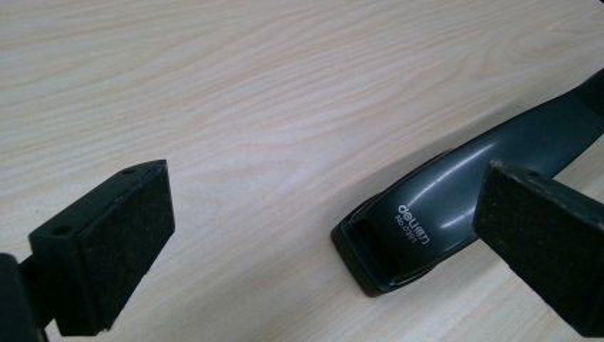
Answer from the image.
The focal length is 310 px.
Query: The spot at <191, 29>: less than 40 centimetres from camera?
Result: yes
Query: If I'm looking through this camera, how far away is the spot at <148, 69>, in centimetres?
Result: The estimated depth of the spot at <148, 69> from the camera is 22.3 centimetres.
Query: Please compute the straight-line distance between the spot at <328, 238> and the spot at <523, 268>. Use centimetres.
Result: A string stretched from the spot at <328, 238> to the spot at <523, 268> would measure 11.7 centimetres.
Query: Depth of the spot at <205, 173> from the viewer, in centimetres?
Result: In camera coordinates, the spot at <205, 173> has a depth of 19.3 centimetres.
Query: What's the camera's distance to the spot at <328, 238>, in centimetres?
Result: The spot at <328, 238> appears at a camera distance of 18.7 centimetres.
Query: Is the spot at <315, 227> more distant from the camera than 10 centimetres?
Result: yes
